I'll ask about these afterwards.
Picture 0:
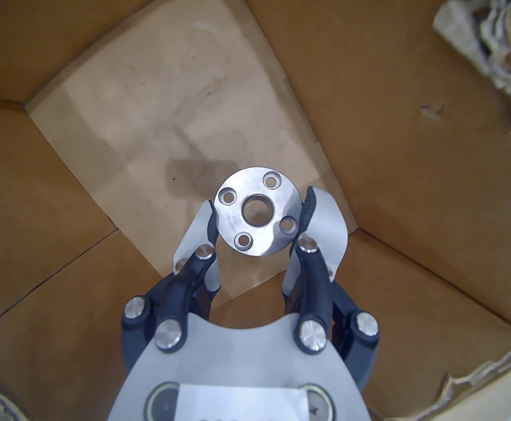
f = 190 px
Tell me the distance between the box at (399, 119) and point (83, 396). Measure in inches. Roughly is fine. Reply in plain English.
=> Measured in 3D, the distance from the box at (399, 119) to point (83, 396) is 9 inches.
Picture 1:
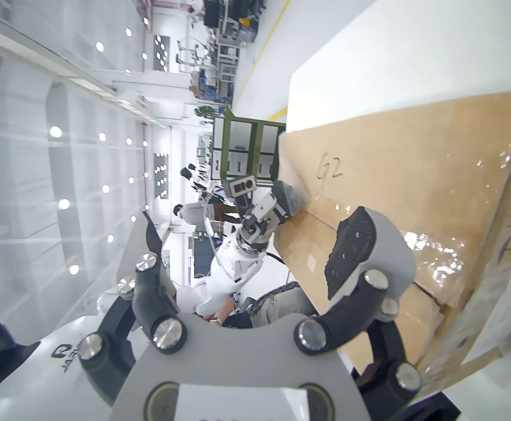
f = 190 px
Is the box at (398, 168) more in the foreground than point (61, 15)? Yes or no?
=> Yes
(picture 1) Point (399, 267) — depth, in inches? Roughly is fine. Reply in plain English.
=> Point (399, 267) sits 3 inches from the camera.
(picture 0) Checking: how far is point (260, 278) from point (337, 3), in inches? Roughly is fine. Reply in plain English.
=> Point (337, 3) lies at a distance from point (260, 278) of about 9 inches.
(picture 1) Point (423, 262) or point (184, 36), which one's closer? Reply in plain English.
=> Of point (184, 36) and point (423, 262), the one in front from the camera's view is point (423, 262).
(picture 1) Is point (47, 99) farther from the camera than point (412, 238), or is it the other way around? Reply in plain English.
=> Comparing how far point (47, 99) and point (412, 238) are from the camera, the farther is point (47, 99).
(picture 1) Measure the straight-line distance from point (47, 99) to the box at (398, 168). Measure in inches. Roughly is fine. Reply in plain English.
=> Between point (47, 99) and the box at (398, 168), the distance is 230 inches.
